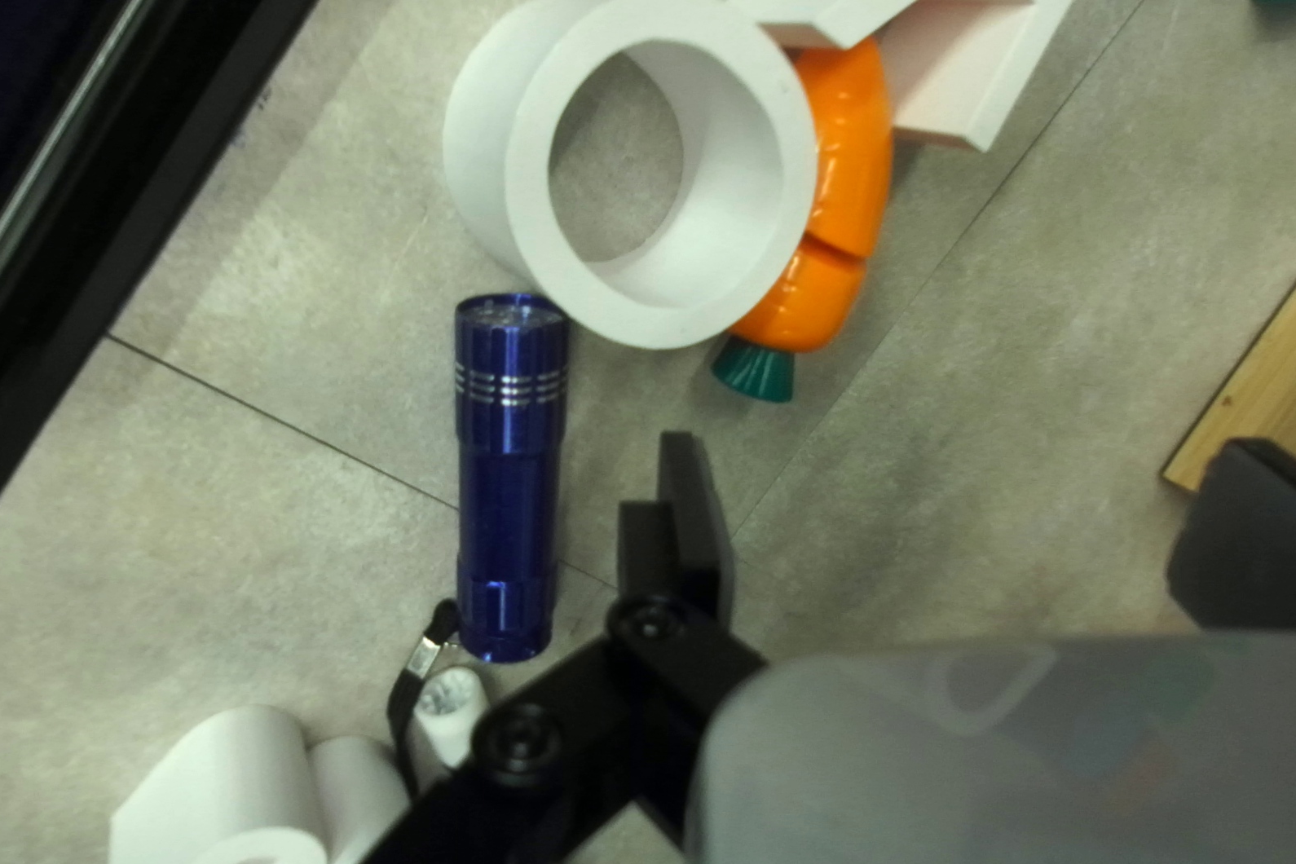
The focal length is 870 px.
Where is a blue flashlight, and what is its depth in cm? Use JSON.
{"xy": [508, 488], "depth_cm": 19.5}
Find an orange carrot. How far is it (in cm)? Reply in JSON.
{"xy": [853, 165], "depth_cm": 18.6}
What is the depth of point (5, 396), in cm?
16.8
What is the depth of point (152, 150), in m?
0.160
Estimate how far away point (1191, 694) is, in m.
0.076
